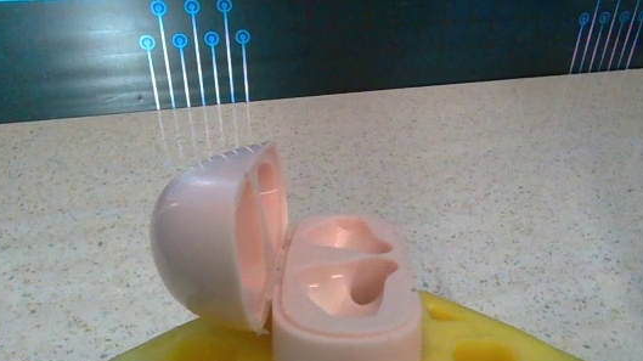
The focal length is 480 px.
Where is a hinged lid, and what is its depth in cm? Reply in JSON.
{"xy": [219, 225], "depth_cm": 5.9}
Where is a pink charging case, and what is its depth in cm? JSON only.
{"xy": [332, 276], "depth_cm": 7.0}
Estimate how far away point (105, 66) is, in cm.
55.3
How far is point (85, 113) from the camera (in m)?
0.573
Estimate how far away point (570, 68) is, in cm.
73.7
